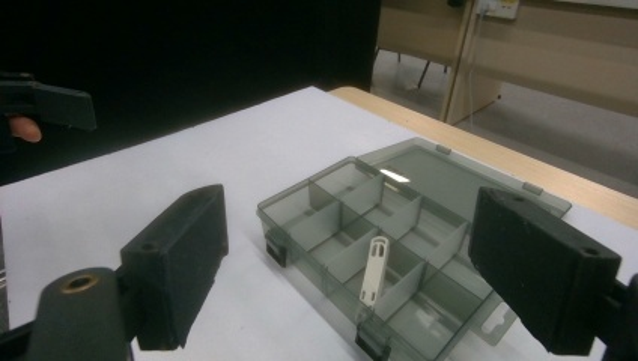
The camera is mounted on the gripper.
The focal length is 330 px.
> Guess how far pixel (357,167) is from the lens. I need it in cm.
37.8
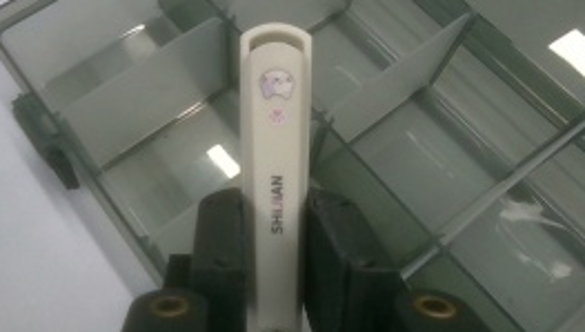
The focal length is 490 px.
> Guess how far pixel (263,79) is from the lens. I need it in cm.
8.3
